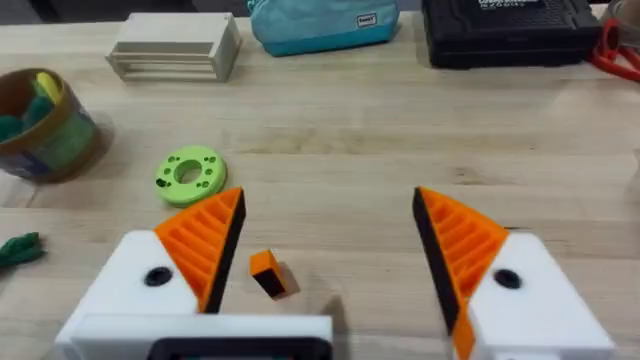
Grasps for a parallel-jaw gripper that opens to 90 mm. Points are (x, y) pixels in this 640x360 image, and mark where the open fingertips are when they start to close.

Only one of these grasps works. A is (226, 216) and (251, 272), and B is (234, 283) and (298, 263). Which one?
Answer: B

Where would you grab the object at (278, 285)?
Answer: [[244, 277], [285, 262]]

